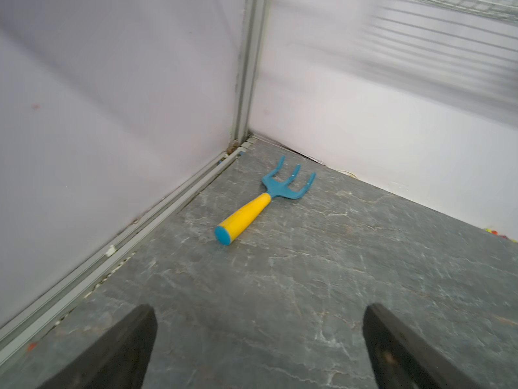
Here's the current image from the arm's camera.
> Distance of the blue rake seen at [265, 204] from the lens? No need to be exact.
About 13 inches
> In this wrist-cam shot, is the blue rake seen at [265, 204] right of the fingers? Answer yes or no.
Yes
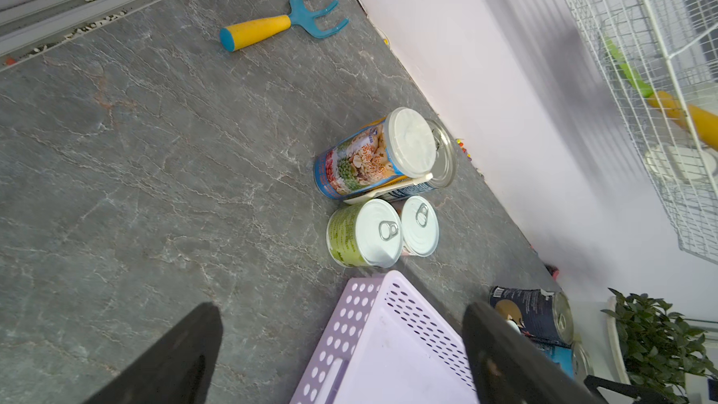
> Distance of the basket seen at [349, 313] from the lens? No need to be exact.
About 12 inches
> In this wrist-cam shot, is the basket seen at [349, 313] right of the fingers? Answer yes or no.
Yes
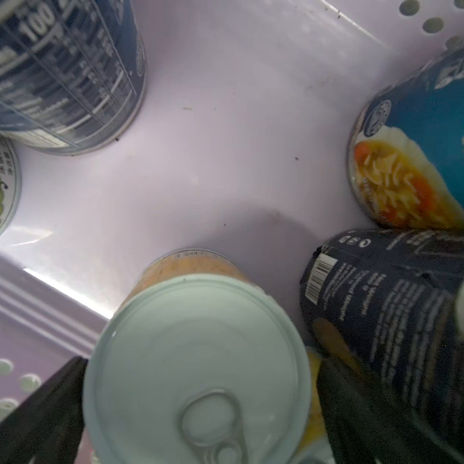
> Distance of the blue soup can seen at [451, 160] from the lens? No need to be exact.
About 3 inches
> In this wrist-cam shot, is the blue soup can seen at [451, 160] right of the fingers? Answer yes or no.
Yes
